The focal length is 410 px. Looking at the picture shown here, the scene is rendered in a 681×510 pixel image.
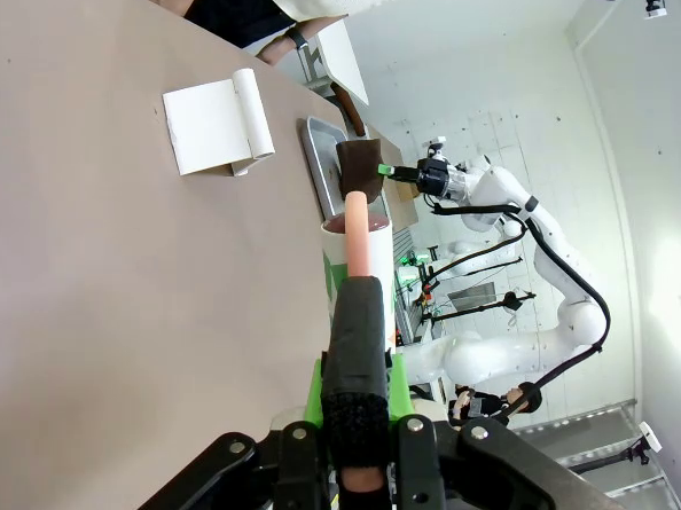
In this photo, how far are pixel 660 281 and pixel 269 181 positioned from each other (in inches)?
139.92

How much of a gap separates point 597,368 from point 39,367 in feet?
15.424

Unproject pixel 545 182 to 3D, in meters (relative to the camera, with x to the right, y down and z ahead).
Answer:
(2.051, -0.748, 3.788)

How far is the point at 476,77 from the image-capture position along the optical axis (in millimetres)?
3880

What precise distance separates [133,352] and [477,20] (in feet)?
12.928

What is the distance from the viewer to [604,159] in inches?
137.38

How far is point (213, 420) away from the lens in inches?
15.55

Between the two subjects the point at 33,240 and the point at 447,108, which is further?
the point at 447,108

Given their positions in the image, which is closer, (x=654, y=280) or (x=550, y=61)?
(x=654, y=280)

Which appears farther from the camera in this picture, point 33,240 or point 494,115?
point 494,115

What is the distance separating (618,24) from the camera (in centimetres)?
239.3

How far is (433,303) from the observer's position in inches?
121.80

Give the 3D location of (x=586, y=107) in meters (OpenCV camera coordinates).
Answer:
(2.453, -1.523, 3.487)

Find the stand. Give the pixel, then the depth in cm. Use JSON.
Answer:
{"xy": [218, 128], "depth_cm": 45.6}

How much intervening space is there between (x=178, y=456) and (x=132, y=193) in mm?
254

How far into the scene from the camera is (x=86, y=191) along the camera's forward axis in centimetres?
31.0

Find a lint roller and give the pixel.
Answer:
(355, 226)

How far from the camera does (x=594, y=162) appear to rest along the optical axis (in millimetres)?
3540

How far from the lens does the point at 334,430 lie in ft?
0.344
